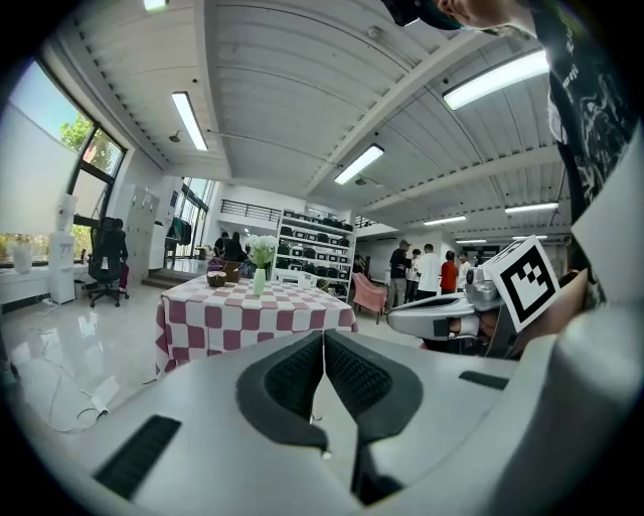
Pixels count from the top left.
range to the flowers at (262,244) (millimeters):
647
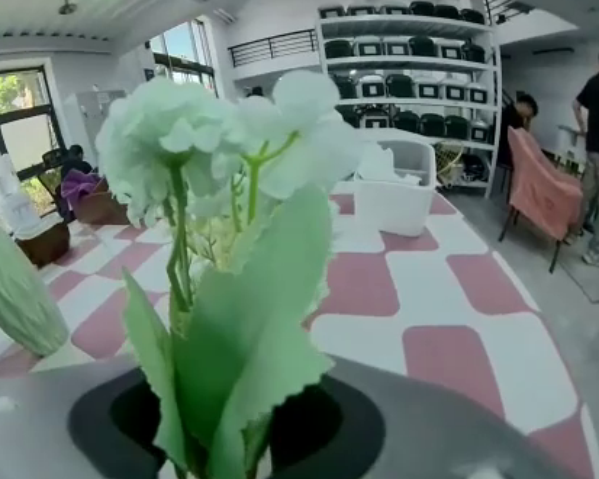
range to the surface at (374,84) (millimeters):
2053
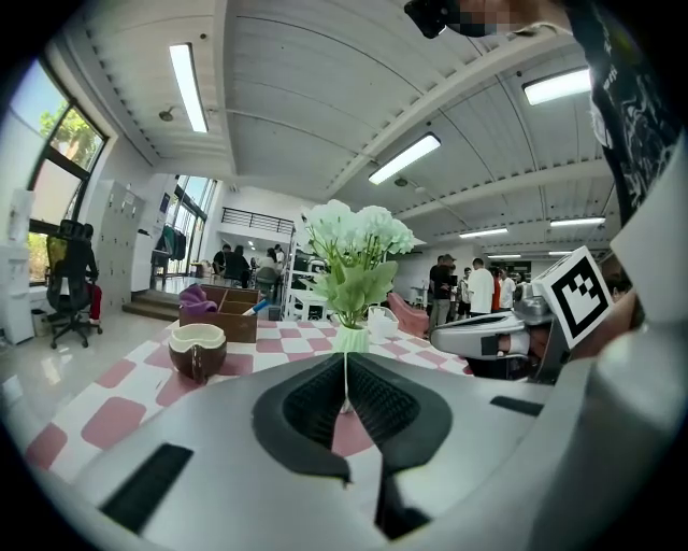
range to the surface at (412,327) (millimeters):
2293
